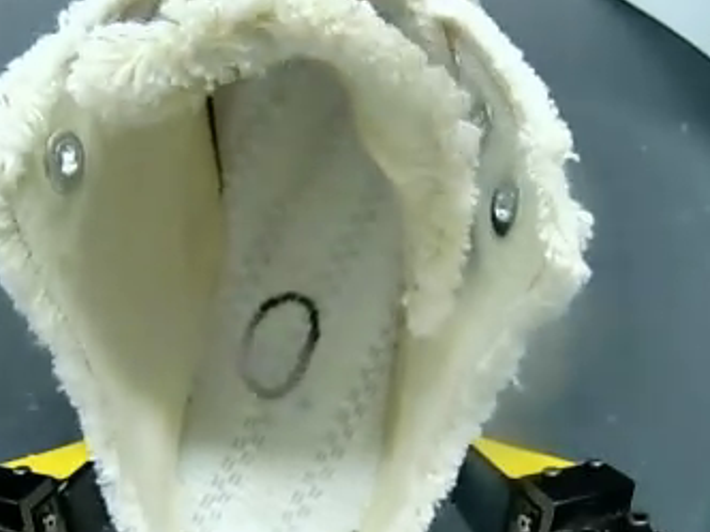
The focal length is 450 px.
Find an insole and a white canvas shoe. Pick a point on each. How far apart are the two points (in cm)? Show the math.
Insole: pixel (279, 462), depth ≈ 13.1 cm
White canvas shoe: pixel (274, 210), depth ≈ 14.6 cm
Offset across the image ≈ 7.9 cm
Depth offset = 14.6 - 13.1 = 1.5 cm
Straight-line distance = sqrt(offset across the image^2 + depth offset^2) = sqrt(7.9^2 + 1.5^2) = 8.0 cm
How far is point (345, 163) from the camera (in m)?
0.15
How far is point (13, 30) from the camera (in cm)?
16.5
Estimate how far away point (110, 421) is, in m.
0.08
